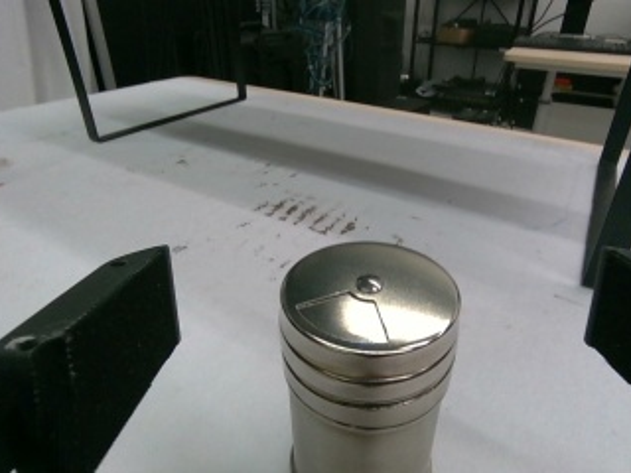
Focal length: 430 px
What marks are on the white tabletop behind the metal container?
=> Brownish smudges, some in a row of short streaks.
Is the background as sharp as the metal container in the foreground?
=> No, the background looks softer and blurrier than the container.
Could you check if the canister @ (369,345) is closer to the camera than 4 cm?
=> Nope
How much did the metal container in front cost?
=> Can't tell from the photo.
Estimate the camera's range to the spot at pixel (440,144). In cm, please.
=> 41.4 cm
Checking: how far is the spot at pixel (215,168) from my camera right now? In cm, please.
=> 36.4 cm
